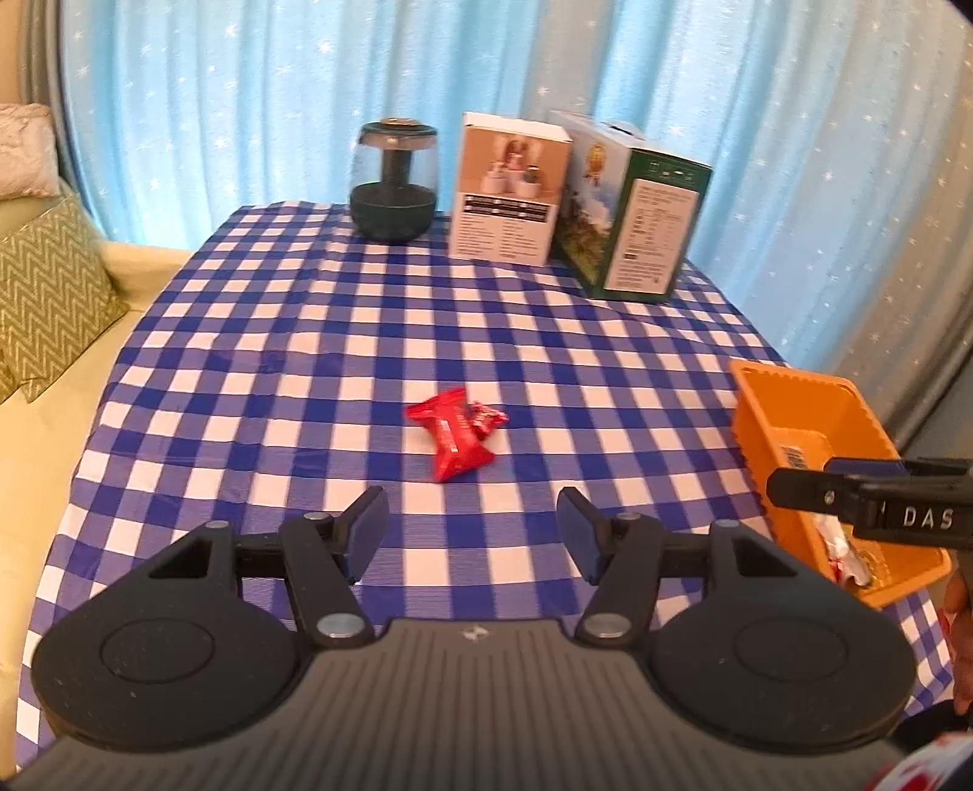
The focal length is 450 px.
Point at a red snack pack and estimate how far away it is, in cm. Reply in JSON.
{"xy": [461, 451], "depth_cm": 32.3}
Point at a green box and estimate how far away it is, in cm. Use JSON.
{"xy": [633, 199], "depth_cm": 47.0}
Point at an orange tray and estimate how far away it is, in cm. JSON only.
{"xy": [792, 418], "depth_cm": 41.7}
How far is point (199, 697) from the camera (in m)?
0.039
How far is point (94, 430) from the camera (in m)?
0.295
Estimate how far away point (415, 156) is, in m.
0.554
